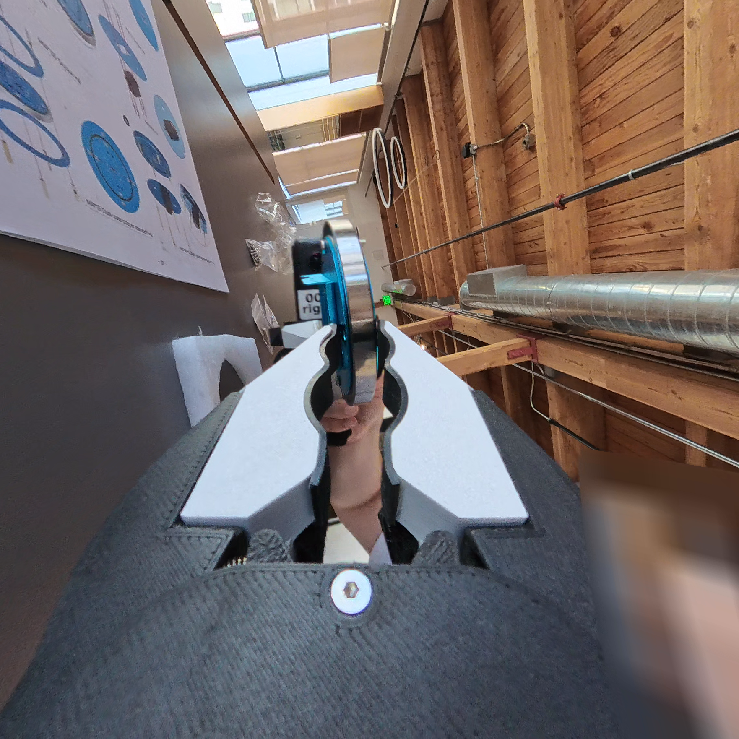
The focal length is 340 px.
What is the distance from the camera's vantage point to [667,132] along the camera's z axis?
205.7cm

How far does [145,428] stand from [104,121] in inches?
6.06

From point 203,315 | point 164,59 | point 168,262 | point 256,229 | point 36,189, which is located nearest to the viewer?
point 36,189

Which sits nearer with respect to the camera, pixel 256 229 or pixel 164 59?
pixel 164 59

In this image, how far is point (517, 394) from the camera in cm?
444.2

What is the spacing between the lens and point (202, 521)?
64 millimetres

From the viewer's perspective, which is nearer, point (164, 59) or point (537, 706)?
point (537, 706)

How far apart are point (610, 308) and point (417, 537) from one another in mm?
2373

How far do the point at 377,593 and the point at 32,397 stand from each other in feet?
0.371

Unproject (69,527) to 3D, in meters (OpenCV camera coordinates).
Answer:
(-0.090, 0.047, 0.101)

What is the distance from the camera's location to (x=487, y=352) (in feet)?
10.238

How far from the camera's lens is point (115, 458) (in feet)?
0.410

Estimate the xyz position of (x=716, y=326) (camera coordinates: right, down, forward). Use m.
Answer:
(1.465, -0.188, 1.462)

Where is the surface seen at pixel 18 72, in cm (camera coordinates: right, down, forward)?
(-12.6, -10.6, 11.3)

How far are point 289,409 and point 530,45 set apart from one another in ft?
12.328

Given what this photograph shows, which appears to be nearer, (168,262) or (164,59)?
(168,262)

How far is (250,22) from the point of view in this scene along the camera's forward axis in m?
4.030

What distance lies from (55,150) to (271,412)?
13.9 centimetres

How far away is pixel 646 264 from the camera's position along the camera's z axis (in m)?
2.441

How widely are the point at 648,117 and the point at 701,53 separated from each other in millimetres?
661

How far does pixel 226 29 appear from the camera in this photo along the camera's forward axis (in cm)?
408.2

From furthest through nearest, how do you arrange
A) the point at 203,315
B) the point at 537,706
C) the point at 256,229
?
the point at 256,229 → the point at 203,315 → the point at 537,706

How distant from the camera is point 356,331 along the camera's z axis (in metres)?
0.130
